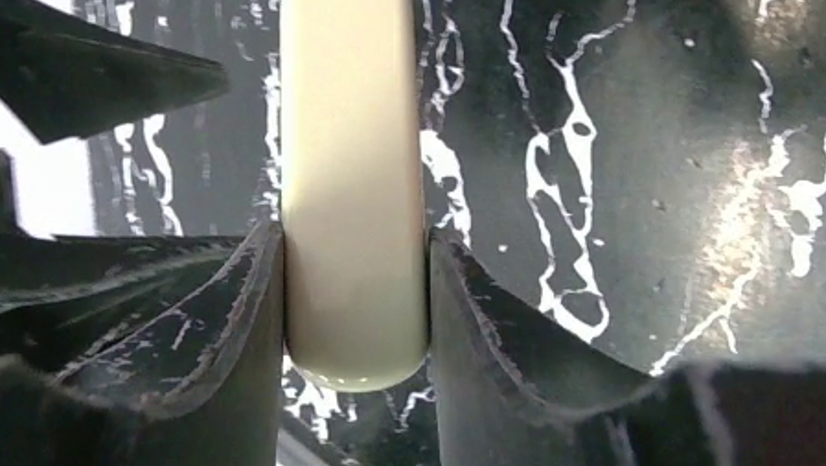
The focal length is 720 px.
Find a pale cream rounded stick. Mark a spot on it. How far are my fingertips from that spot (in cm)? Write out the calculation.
Where the fingertips would meet: at (362, 249), depth ≈ 14.9 cm
Pale cream rounded stick: at (354, 216), depth ≈ 13.8 cm
Ahead = object depth - fingertip depth = 13.8 - 14.9 = -1.1 cm
Right of the fingertips ≈ -0.2 cm
Down from the fingertips ≈ -0.8 cm
Distance = √(ahead² + right² + down²) = √((-1.1)² + (-0.2)² + (-0.8)²) = 1.4 cm
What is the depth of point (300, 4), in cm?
14.7
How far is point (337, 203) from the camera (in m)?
0.14
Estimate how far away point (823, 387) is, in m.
0.03
